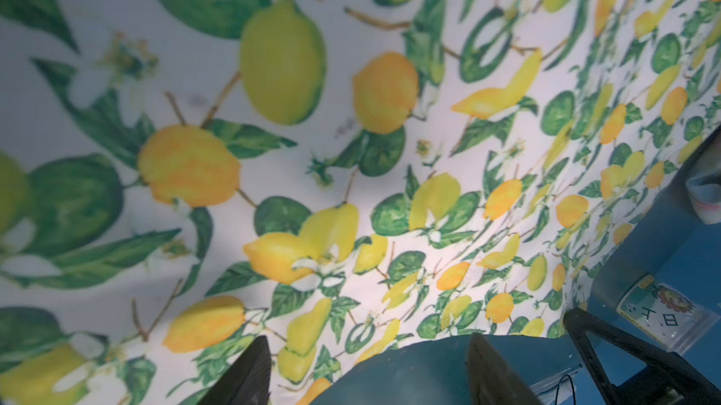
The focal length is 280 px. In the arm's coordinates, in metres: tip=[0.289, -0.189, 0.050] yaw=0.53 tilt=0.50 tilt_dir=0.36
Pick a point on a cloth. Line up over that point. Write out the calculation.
Cloth: at (333, 128)
Going straight down, the gripper lands at: (338, 264)
Error right in the picture ≈ 0.002 m
Error up in the picture ≈ 0.057 m
Picture right, in the arm's axes = (cos(yaw), sin(yaw)) = (cos(0.53), sin(0.53)) = (0.863, 0.506)
Picture up, in the arm's axes = (-sin(yaw), cos(yaw)) = (-0.506, 0.863)
Move = error right × picture right + error up × picture up = 0.002 × (0.863, 0.506) + 0.057 × (-0.506, 0.863) = (-0.027, 0.050) m
New position = tip + move = (0.289, -0.189) + (-0.027, 0.050) = (0.262, -0.139) m
Distance to move = √((-0.027)² + 0.050²) = 0.057 m
Lined up before moving (within 0.02 m)? 0.057 ≥ 0.02, so no
